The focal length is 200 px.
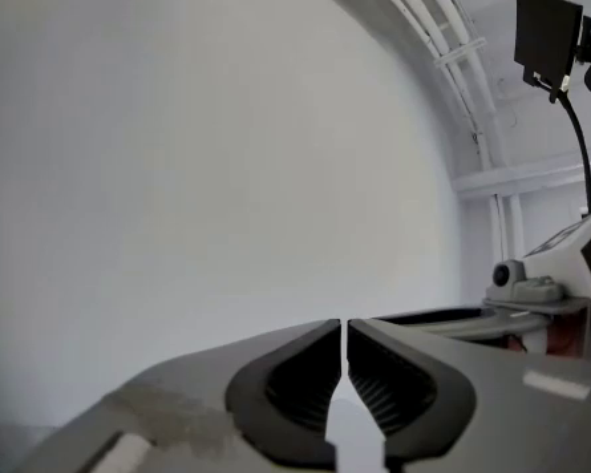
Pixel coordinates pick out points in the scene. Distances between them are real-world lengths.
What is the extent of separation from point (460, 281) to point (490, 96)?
6.070ft

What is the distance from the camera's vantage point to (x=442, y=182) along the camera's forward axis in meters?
1.335

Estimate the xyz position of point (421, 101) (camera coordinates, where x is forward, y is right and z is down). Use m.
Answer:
(1.248, 1.032, -1.148)

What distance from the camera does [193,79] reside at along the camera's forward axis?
0.435 metres

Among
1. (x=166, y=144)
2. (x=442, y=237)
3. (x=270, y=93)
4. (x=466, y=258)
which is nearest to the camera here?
(x=166, y=144)

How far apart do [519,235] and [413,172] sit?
140.0cm

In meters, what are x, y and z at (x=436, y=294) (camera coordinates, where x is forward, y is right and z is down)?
(1.158, 0.948, 0.431)

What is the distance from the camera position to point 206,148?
46.8 cm

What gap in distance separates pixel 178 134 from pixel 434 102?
228.6cm

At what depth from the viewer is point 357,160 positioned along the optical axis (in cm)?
75.5

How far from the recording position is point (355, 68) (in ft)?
2.569

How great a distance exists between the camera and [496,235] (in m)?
1.303

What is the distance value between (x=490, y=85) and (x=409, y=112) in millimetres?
1574

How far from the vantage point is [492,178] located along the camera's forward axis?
3.933ft

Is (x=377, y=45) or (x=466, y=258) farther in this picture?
(x=466, y=258)

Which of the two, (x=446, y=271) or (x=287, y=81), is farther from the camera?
(x=446, y=271)

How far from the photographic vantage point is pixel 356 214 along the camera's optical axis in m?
0.739

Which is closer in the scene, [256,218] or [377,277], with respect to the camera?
[256,218]

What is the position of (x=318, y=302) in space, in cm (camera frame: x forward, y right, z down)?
(63.5, 6.8, 21.2)

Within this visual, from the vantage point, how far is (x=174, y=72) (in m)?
0.409

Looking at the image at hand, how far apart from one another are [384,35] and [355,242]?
167.7 centimetres

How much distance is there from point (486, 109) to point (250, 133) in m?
2.307

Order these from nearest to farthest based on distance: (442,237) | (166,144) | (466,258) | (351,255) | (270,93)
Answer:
(166,144), (270,93), (351,255), (442,237), (466,258)
